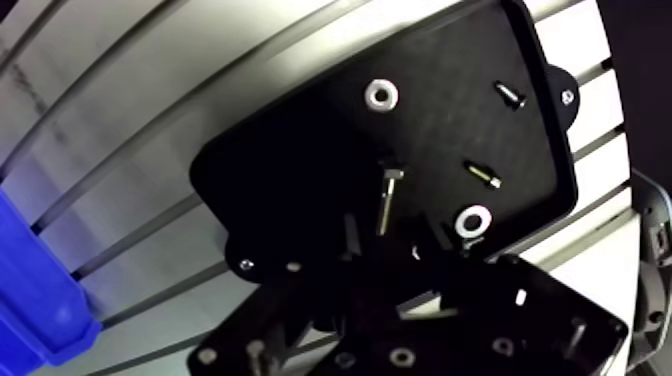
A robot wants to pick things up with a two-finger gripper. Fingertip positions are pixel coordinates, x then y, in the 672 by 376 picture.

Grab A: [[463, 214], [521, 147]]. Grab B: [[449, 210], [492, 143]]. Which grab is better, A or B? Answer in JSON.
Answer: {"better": "A", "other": "slips"}

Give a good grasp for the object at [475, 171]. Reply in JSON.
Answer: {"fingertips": [[463, 208], [511, 145]]}

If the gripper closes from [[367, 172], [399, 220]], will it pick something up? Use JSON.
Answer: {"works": false, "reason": "slips"}

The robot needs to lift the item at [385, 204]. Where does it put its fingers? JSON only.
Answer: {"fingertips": [[359, 199], [407, 198]]}

